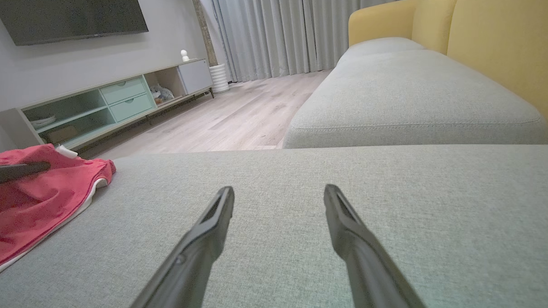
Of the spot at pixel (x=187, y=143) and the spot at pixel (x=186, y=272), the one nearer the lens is the spot at pixel (x=186, y=272).
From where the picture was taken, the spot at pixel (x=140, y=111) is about 211.1 centimeters away.
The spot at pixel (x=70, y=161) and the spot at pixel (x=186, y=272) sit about 40.1 centimeters from each other.
